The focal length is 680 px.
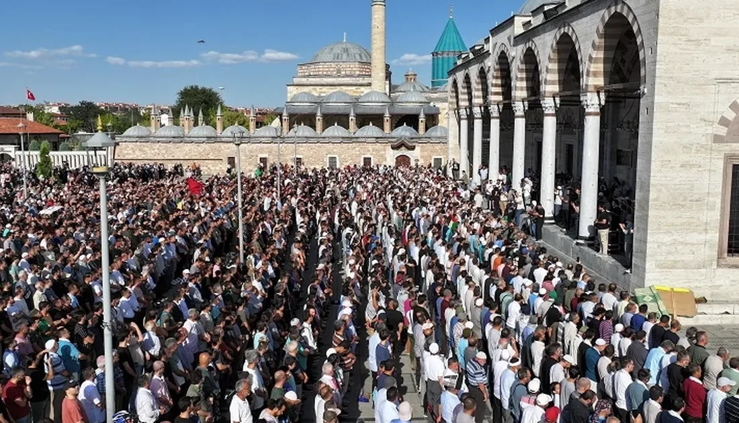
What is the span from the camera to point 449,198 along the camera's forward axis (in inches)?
905

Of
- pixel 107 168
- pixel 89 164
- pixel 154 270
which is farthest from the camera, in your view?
pixel 89 164

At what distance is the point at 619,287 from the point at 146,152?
45097mm

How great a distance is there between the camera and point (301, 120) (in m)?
62.2

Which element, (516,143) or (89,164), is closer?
(516,143)

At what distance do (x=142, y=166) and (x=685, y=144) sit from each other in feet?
124

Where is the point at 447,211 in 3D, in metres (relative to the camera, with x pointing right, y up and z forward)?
(2.27, 0.01, 19.72)

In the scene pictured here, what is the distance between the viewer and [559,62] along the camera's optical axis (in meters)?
20.1

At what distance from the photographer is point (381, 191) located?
25.9 meters

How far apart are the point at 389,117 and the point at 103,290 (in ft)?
174

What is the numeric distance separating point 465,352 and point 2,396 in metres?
5.15

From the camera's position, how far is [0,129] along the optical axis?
6272cm

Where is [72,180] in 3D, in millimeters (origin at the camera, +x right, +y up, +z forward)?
(-14317, 1475, 32844)

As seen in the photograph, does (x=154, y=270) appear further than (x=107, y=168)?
Yes

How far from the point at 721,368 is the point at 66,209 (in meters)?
19.1

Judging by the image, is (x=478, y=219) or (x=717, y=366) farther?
(x=478, y=219)

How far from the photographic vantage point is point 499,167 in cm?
3195

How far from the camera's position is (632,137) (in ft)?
72.3

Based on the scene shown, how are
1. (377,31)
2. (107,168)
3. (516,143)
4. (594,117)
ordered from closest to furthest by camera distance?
(107,168)
(594,117)
(516,143)
(377,31)

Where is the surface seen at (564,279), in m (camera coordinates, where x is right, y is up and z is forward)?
(3.35, -1.17, 11.68)

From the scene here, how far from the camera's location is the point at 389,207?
23078 mm

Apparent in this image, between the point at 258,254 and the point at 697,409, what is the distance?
955 cm

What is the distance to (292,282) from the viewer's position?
1270cm
